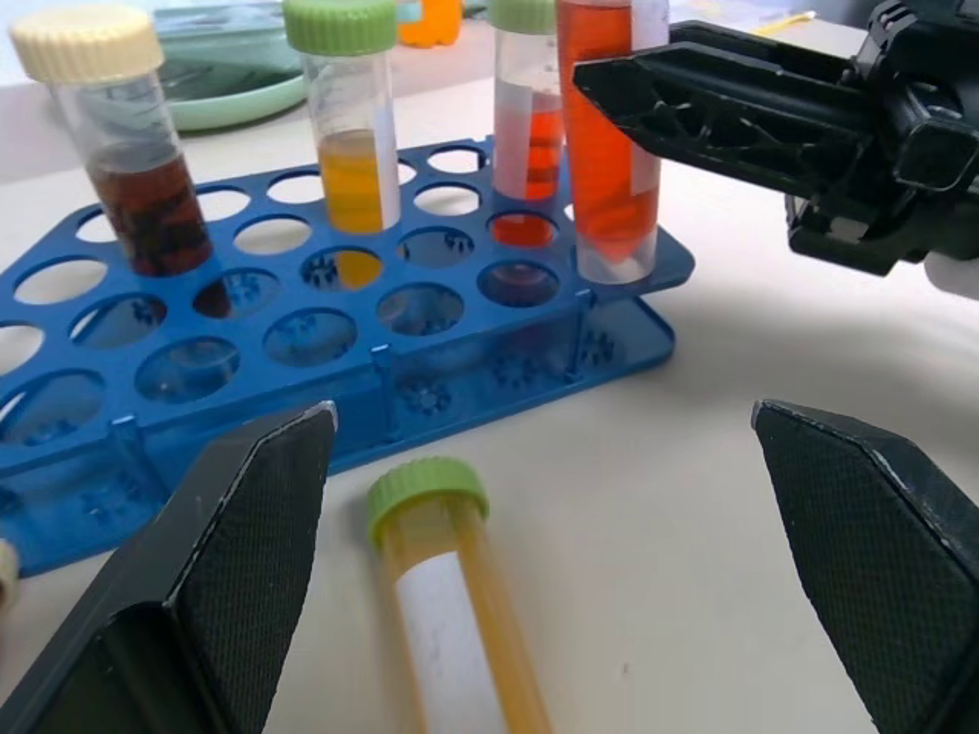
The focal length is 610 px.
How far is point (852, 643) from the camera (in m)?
0.075
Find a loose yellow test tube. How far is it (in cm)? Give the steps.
Position in the image: (452, 610)
Edge pixels: (399, 619), (505, 590)
Size in the image = sqrt((505 - 399)**2 + (619 - 590)**2) = 110 px
Real size ~ 2.7 cm
Depth = focal length * real size / size in the image = 610 * 2.7 / 110 = 15.0 cm
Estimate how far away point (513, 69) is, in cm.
21.5
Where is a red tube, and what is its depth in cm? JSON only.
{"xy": [526, 138], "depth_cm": 23.2}
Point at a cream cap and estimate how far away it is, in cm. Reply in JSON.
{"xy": [89, 46], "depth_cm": 16.0}
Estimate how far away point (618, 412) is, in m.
0.221
